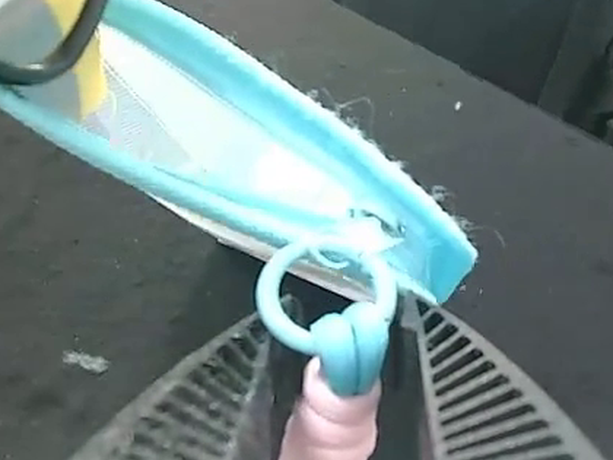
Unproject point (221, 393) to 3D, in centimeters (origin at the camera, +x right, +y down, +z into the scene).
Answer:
(-1.3, 2.5, 10.4)

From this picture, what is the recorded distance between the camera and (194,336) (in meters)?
0.29

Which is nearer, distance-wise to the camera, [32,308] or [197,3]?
[32,308]

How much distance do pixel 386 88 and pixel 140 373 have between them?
261 mm

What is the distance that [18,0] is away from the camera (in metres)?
0.13

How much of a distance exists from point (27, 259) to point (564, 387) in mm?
244

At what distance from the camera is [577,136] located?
1.410ft

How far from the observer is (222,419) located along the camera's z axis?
10.0 cm

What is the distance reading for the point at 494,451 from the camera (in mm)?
89

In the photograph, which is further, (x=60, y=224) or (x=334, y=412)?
(x=60, y=224)

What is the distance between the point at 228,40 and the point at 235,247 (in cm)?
21.2

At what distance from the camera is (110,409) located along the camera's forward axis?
26.3 centimetres

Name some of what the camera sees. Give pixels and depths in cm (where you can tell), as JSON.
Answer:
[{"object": "slider ring", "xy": [266, 298]}, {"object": "pink bead", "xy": [330, 435], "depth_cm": 13.1}]

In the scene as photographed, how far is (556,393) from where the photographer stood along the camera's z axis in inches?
11.38

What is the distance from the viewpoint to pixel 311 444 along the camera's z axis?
0.438 ft

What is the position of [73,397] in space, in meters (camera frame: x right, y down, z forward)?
(-0.088, 0.064, 0.265)

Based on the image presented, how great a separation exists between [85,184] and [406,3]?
489 millimetres
